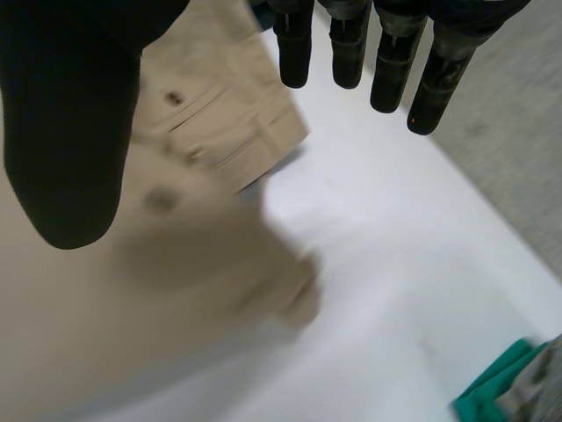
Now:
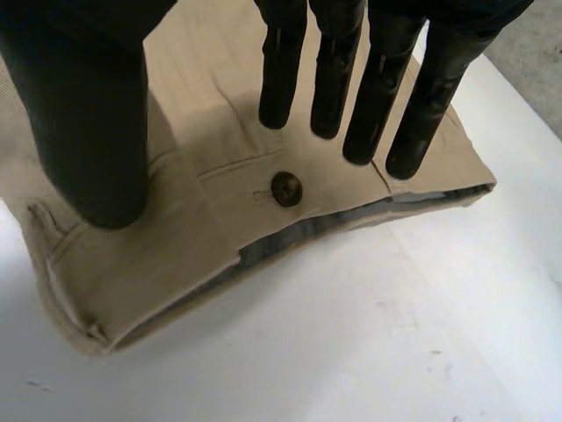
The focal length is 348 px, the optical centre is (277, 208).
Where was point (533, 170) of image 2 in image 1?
[445, 238]
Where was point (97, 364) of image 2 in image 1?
out of view
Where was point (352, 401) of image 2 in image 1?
out of view
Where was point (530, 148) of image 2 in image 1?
[450, 215]
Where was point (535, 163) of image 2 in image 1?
[450, 229]
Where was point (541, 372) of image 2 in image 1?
out of view
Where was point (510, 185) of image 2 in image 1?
[409, 254]
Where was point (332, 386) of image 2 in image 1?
out of view
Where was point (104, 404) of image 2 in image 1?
out of view
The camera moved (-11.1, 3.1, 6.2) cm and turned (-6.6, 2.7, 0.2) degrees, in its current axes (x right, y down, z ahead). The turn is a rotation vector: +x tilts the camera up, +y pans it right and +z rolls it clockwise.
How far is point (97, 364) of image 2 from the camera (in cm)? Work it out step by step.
In image 1: out of view, so can't triangulate
Depth ≈ 12.3 cm
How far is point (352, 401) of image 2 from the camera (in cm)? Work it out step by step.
In image 1: out of view, so can't triangulate
Depth ≈ 16.1 cm
